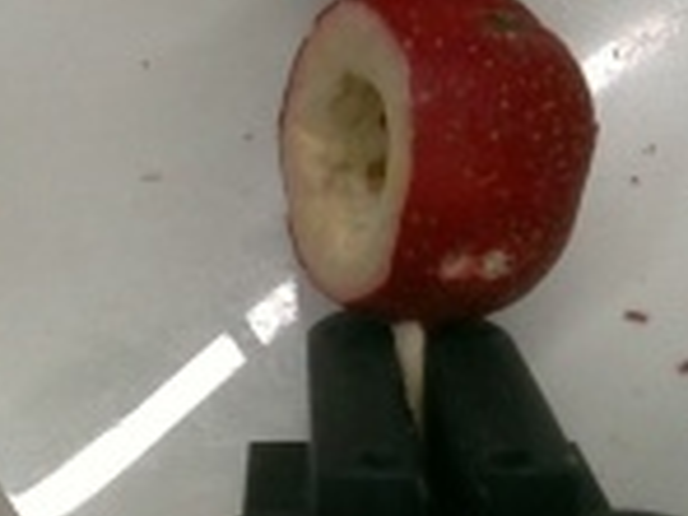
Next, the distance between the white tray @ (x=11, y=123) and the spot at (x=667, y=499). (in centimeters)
Looks like 8.8cm.

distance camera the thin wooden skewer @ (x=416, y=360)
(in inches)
About 3.6in from the camera.

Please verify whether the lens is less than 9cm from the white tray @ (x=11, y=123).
no

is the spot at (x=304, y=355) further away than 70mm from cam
yes

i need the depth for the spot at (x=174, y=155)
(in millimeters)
I'd say 121mm.

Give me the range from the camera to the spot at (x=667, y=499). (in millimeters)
It's about 112mm away.

